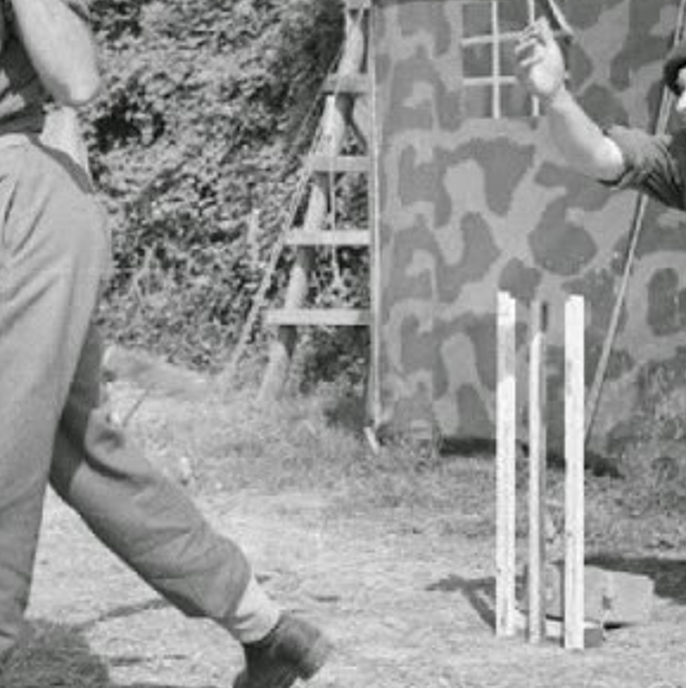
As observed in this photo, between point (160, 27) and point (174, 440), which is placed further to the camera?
point (160, 27)

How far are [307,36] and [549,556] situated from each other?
7.37m

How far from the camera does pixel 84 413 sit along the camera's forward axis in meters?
3.83

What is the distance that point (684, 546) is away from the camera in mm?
6561

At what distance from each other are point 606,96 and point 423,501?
1858 millimetres

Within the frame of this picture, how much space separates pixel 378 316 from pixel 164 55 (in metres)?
5.39

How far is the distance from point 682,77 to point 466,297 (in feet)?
10.8

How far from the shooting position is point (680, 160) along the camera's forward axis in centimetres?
533

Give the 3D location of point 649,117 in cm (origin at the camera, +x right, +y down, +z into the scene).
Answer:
(124, -92, 770)

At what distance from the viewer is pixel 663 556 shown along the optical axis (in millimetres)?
6418

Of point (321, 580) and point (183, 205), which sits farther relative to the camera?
point (183, 205)

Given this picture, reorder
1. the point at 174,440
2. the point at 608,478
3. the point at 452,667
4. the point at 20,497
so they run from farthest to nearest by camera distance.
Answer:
the point at 174,440, the point at 608,478, the point at 452,667, the point at 20,497

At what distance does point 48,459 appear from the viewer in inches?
144

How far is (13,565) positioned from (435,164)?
5231 mm

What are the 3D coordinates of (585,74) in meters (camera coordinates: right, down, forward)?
(1.02, -1.13, 7.96)

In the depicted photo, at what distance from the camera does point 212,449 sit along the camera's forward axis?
29.6ft

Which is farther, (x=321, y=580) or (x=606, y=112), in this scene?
(x=606, y=112)

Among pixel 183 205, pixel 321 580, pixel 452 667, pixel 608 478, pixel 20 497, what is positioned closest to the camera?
pixel 20 497

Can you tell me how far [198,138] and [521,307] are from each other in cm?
530

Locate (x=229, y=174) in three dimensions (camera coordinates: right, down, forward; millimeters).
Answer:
(-768, -1144, 12835)

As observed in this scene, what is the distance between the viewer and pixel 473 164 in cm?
843

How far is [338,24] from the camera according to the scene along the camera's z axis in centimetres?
1226

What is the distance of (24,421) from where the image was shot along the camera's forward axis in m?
3.58
